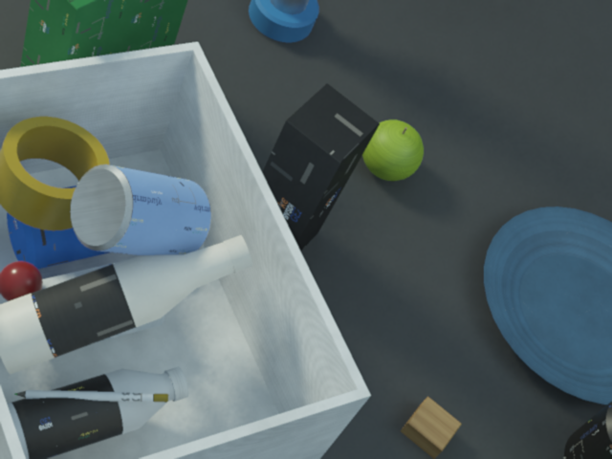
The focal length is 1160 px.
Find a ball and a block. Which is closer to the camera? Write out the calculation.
Ball: pixel (19, 280), depth ≈ 103.8 cm
Block: pixel (430, 427), depth ≈ 116.8 cm
Compare the depths: 103.8 < 116.8
Answer: ball
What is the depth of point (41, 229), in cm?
110.3
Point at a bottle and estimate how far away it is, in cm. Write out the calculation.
Location: (108, 301)
Edge pixels: (110, 265), (133, 327)
Apparent span = sqrt((133 - 110)^2 + (327 - 265)^2) = 66 px
True span ≈ 5.8 cm
Distance = focal length * true span / apparent span = 1160 * 5.8 / 66 = 101.9 cm
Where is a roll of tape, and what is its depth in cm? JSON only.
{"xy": [50, 145], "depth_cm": 112.4}
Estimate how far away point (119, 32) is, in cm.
117.3
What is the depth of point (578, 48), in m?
1.59
